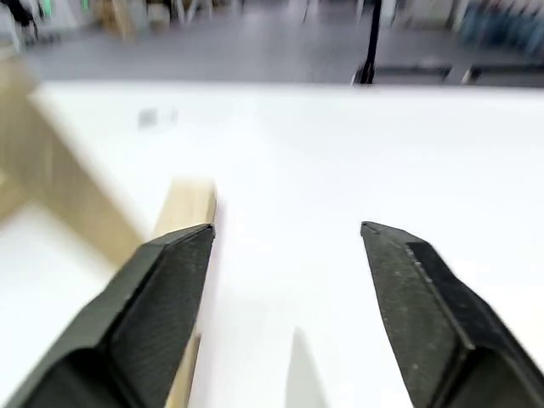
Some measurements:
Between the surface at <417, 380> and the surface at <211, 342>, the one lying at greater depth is the surface at <211, 342>.
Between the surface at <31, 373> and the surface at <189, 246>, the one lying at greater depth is the surface at <189, 246>.
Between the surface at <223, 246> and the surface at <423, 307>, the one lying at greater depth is the surface at <223, 246>.
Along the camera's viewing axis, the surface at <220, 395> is 13.9 cm out.
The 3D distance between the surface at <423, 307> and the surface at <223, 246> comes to 17.1 cm.
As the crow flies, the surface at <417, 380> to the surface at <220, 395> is 11.4 cm.
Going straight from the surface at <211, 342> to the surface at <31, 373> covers 12.8 cm.
